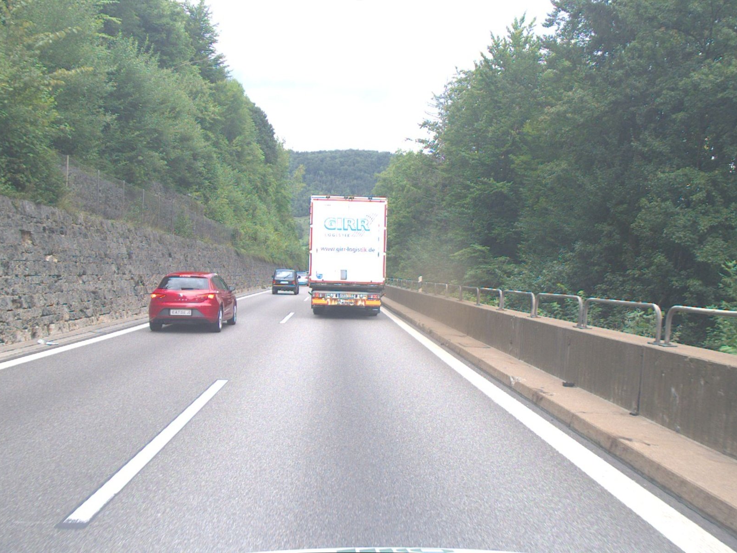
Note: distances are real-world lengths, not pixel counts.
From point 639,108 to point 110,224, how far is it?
1659 centimetres

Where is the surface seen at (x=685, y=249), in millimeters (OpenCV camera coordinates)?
(8247, -670, 19484)

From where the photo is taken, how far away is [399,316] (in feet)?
88.4

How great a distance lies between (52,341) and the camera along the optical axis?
15110mm

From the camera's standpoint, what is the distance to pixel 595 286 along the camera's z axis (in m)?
26.6

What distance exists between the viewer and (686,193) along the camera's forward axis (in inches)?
756

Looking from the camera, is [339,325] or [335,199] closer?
[339,325]

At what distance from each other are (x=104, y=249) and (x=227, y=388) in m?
12.9

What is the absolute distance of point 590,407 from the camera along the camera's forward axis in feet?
26.2

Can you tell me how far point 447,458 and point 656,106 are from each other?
19.4 m

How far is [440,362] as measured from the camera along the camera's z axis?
42.7 feet

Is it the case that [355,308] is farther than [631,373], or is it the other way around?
[355,308]

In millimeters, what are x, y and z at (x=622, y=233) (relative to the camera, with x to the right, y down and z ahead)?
(9529, -1526, 28124)

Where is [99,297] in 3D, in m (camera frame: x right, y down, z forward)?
(-7.12, 0.52, 19.57)

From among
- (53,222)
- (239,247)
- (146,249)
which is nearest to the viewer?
(53,222)

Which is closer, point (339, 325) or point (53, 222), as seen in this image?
point (53, 222)

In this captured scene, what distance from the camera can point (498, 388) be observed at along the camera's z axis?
1028 centimetres

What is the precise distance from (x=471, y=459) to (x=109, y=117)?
20.4 metres

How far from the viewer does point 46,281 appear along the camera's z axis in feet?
53.2

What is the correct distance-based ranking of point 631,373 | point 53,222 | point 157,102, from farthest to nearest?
point 157,102
point 53,222
point 631,373

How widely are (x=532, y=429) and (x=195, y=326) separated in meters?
11.1

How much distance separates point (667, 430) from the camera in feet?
23.0

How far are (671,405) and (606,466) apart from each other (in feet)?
4.56
